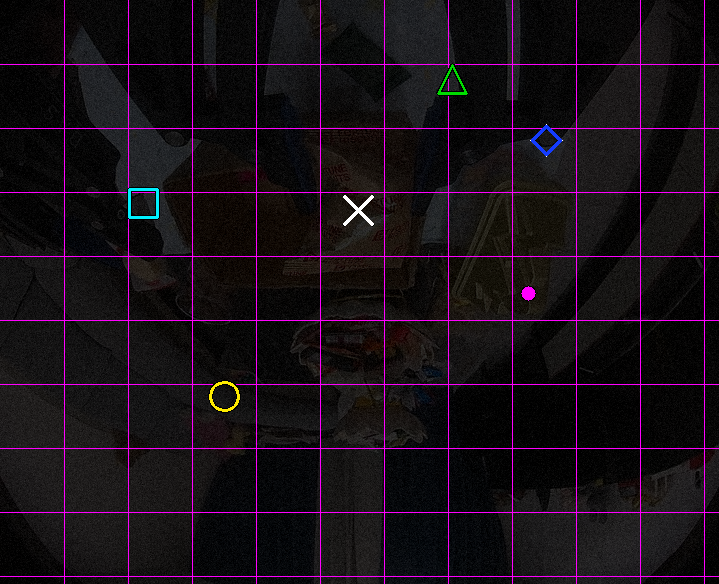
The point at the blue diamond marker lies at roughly 0.063 meters from the camera.
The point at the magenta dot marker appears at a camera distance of 0.266 meters.
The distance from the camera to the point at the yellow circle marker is 1.533 meters.
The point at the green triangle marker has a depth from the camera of 0.246 meters.
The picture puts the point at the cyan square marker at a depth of 0.111 meters.
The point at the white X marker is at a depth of 0.103 meters.
